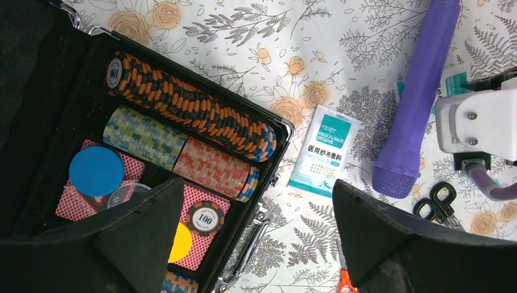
Prompt: Which side edge of the image, right or left, would the purple handle near (x=397, y=161) reach if pushed sideways along the longest route out?
Response: Left.

Prompt: To slide the purple handle near (x=397, y=161) away from the centre of the photo, which side of it should I push, right or left?
Response: Left.

